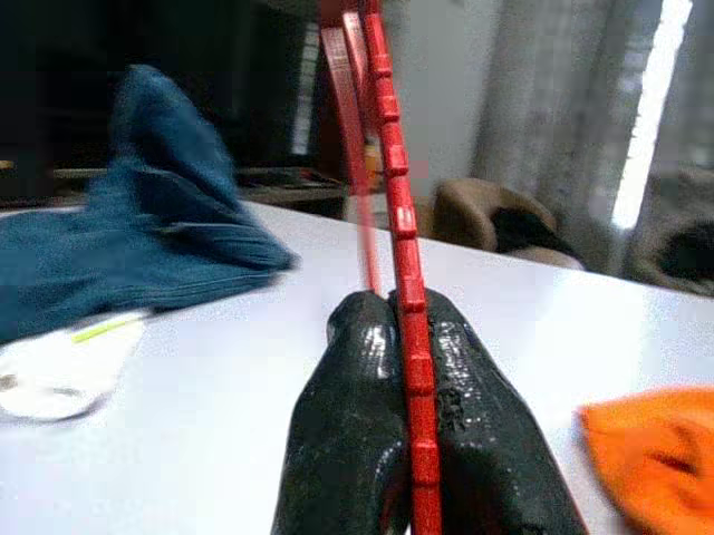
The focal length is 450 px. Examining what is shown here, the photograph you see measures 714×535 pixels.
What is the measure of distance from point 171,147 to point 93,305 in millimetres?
183

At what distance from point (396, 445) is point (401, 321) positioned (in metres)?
0.019

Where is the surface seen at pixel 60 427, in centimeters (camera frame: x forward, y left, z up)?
(24.3, 16.1, -9.0)

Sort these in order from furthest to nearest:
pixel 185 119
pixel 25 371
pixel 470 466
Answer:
pixel 185 119
pixel 25 371
pixel 470 466

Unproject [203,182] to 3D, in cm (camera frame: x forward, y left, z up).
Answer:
(45.9, 15.7, 8.1)

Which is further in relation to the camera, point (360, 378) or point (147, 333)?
point (147, 333)

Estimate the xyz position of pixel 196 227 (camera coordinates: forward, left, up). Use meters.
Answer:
(0.461, 0.164, 0.034)

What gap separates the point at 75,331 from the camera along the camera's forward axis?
32.0 cm

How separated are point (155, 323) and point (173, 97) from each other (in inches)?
9.06

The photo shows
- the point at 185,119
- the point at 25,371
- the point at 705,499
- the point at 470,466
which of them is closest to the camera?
the point at 470,466

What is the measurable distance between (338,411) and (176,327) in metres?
0.335

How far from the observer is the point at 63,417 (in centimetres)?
24.8

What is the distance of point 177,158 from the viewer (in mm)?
452

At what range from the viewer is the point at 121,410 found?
25.9 centimetres

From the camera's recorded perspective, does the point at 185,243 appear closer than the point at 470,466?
No

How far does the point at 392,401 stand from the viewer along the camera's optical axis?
6.2cm

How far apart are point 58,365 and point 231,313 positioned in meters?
0.137

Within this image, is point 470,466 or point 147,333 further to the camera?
point 147,333

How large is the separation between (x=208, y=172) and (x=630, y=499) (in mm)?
428

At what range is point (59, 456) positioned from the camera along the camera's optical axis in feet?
0.733

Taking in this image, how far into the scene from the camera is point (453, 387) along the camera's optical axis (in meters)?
0.064

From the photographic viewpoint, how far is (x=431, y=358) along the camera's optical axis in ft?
0.221

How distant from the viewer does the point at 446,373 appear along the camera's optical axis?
6.5cm
